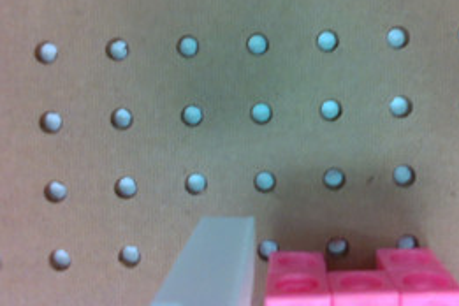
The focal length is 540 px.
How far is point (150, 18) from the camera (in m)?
0.194
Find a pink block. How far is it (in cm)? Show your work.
Position in the image: (359, 282)
Edge pixels: (331, 288), (396, 288)
Span in the image = 396 - 331 = 65 px
Actual span ~ 1.9 cm
Distance from the camera = focal length * actual span / span in the image = 540 * 1.9 / 65 = 15.8 cm
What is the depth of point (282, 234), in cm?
19.7
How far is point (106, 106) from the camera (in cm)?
19.5
